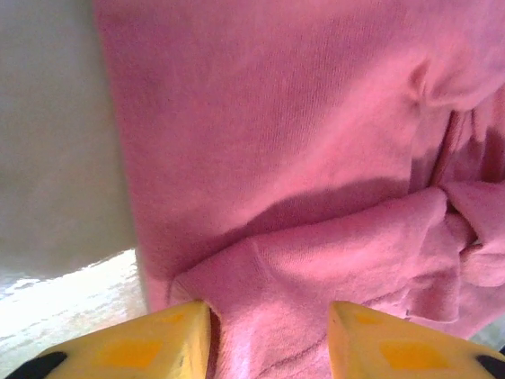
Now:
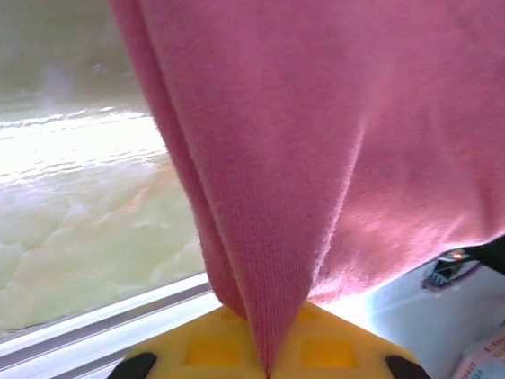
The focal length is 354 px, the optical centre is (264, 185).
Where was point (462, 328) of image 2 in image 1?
out of view
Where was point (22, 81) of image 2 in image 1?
out of view
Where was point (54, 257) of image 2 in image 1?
out of view
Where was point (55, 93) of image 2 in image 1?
out of view
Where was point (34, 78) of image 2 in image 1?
out of view
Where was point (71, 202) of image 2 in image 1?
out of view
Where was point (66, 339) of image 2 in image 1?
out of view
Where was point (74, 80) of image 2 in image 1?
out of view
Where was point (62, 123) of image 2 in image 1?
out of view
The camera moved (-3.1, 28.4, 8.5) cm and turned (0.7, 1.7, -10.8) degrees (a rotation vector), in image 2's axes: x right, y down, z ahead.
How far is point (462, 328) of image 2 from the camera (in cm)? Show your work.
Match in image 1: out of view, so can't triangulate
Depth: about 52.3 cm
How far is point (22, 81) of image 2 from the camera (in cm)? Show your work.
Match in image 1: out of view, so can't triangulate
Depth: about 12.1 cm
